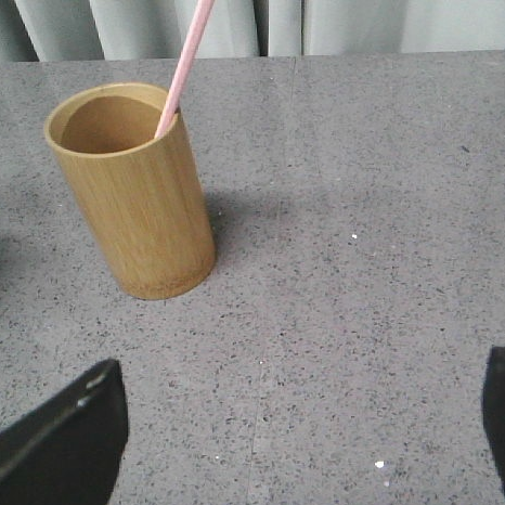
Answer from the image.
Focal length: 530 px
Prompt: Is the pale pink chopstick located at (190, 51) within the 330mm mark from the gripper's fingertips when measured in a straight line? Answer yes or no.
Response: yes

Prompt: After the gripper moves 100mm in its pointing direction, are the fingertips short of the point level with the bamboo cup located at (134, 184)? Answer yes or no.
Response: yes

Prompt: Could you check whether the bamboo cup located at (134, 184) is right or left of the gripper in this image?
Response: left

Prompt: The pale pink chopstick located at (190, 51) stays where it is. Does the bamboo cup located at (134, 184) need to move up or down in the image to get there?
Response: up

